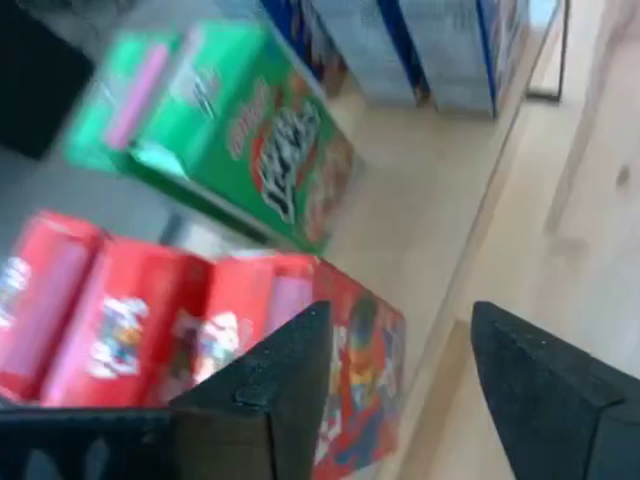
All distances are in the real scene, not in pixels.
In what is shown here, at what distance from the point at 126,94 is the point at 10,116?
2.364m

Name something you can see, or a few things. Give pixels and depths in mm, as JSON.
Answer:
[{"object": "red boxes", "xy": [206, 335], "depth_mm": 136}]

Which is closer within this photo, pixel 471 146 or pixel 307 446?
pixel 307 446

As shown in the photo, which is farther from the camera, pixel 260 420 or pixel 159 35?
pixel 159 35

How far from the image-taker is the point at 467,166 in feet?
0.828

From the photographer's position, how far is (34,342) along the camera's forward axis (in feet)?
0.591

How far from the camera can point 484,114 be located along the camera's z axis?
25.1cm

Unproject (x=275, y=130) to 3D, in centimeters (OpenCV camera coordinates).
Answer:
(-2.1, -5.2, 21.0)

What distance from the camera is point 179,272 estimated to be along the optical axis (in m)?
0.165

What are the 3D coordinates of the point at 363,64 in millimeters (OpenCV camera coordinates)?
(26, -104, 256)

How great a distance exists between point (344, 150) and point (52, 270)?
16.0 centimetres

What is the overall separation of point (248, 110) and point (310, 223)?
81 millimetres

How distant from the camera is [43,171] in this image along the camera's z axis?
225.2cm

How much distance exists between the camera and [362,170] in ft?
0.932

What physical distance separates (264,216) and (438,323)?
0.110m

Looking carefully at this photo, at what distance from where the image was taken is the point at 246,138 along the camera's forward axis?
7.77 inches

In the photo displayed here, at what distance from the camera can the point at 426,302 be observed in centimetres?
23.7
